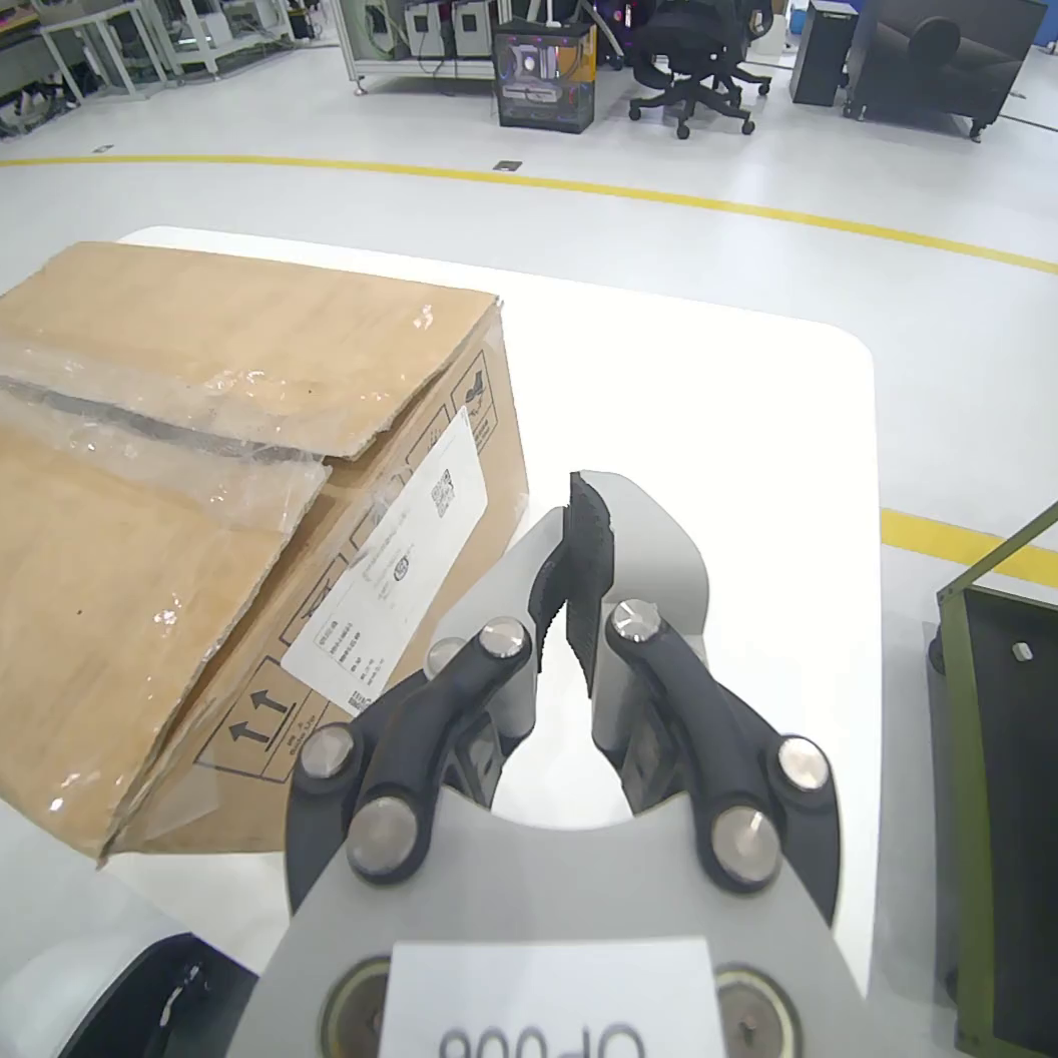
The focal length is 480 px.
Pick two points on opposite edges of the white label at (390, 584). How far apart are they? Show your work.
Actual span ≈ 12.8 cm
Edges: (319, 692), (477, 455)
Span in pixels = √((477 − 319)² + (692 − 455)²) = 285 px
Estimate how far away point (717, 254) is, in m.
1.703
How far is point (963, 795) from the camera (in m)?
0.648
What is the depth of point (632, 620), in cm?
8.8
